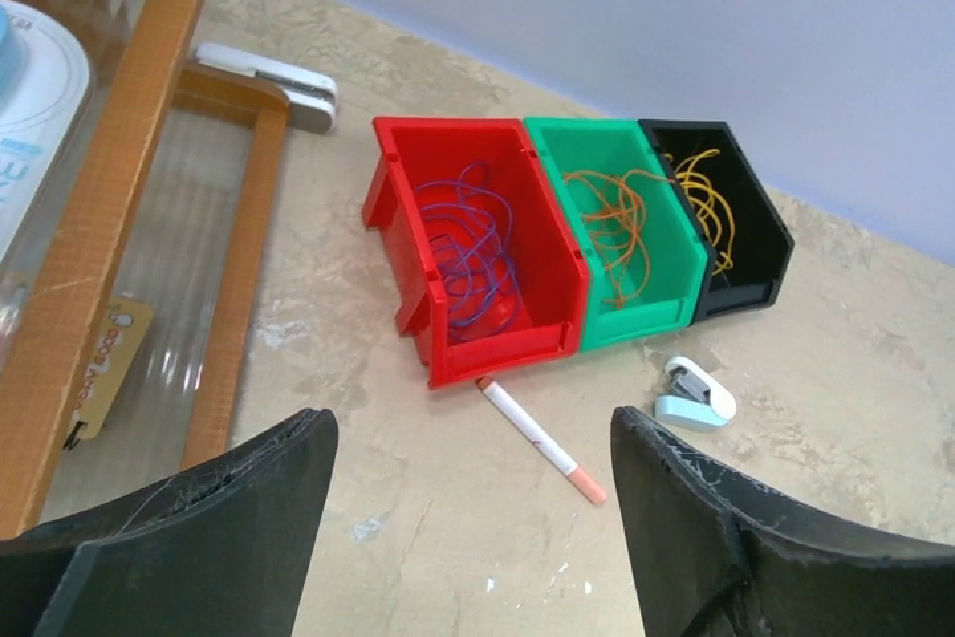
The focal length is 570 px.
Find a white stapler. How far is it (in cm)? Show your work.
Pixel: (697, 408)
Edge pixels: (668, 389), (737, 408)
Size in pixels = √((737 − 668)² + (408 − 389)²) = 72 px
Actual size ≈ 5.9 cm
Depth = focal length × actual size / size in pixels = 570 × 5.9 / 72 = 46.7 cm
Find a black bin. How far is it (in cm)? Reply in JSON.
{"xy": [743, 288], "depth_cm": 51.6}
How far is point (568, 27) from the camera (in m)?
0.547
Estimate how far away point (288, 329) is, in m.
0.378
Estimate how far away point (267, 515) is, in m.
0.103
